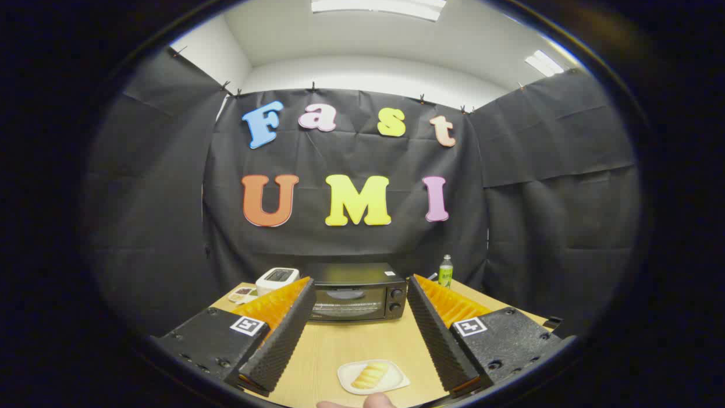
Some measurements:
* **distance from camera to the green bottle located at (445, 270):** 70.1 cm
* **depth order the point at (422, 96) vs the wooden table located at (359, 343) - farther:** The point at (422, 96)
* **less depth (the point at (448, 294) vs the toaster oven located at (355, 291)):** The point at (448, 294)
* **camera range to the point at (501, 207):** 96.2 cm
* **distance from camera to the point at (415, 265):** 97.3 cm
* **farther from camera (the point at (283, 200) vs the point at (324, 91)):** The point at (324, 91)
* **distance the toaster oven located at (355, 291) to the green bottle located at (445, 270):** 44.1 cm
* **the point at (341, 126) range from camera:** 101.7 cm
